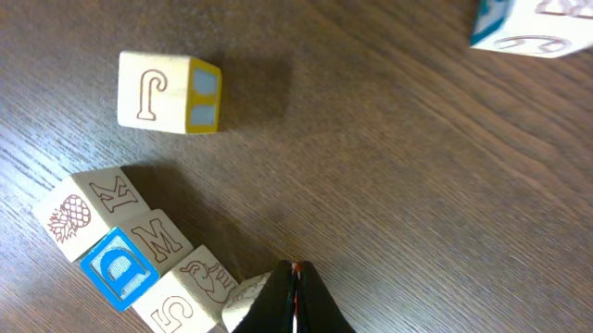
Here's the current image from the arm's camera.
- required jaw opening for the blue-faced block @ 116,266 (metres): 0.029
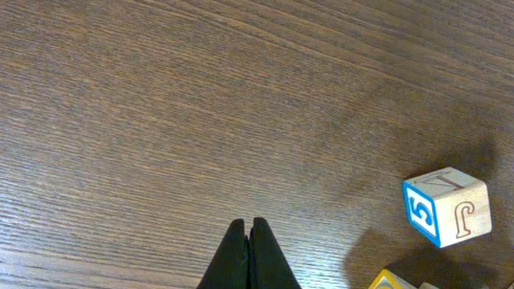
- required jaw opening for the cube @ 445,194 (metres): 0.043
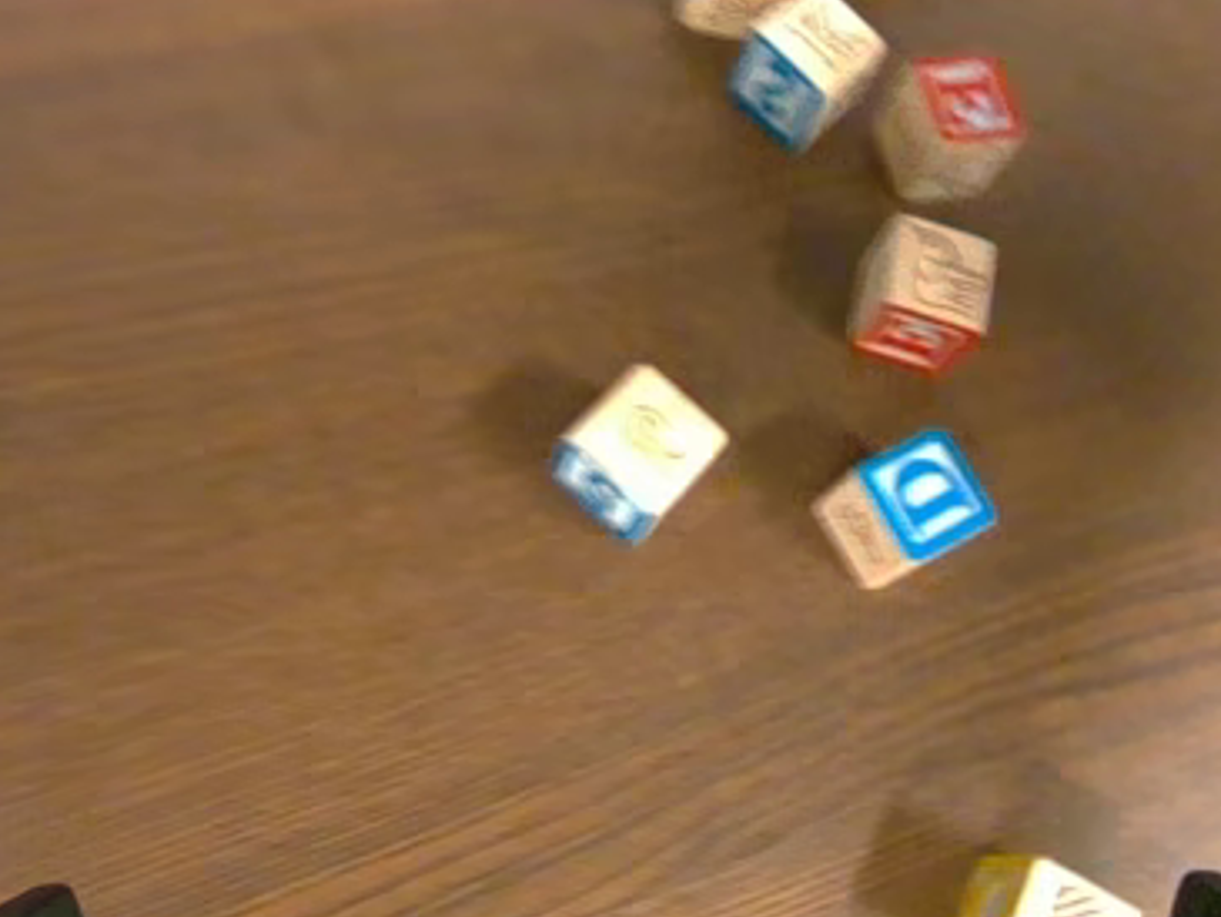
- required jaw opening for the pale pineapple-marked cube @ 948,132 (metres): 0.043
